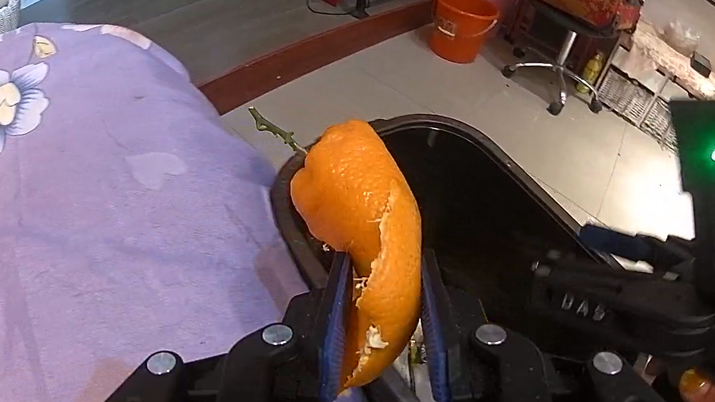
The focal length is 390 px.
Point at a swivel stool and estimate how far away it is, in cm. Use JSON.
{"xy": [567, 45], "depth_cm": 152.2}
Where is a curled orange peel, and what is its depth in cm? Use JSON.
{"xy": [367, 209], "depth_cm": 10.9}
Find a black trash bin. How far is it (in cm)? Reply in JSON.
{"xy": [479, 204], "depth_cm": 35.9}
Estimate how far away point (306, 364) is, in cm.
7.2
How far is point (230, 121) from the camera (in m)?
1.165
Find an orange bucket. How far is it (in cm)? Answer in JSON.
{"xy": [461, 27], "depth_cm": 153.7}
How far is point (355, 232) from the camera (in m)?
0.108
